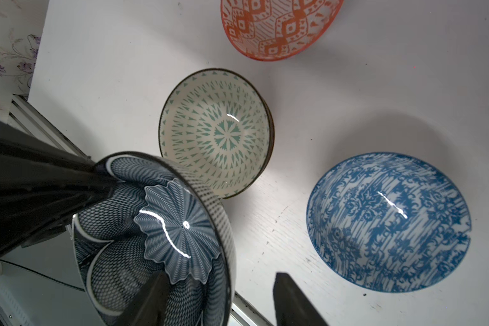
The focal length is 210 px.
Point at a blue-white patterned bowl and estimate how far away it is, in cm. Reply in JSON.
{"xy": [390, 222], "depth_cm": 22.0}
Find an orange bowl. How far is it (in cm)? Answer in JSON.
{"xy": [278, 10], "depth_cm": 24.5}
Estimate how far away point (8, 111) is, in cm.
49.5
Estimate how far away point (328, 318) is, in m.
0.264
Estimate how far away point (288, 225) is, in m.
0.272
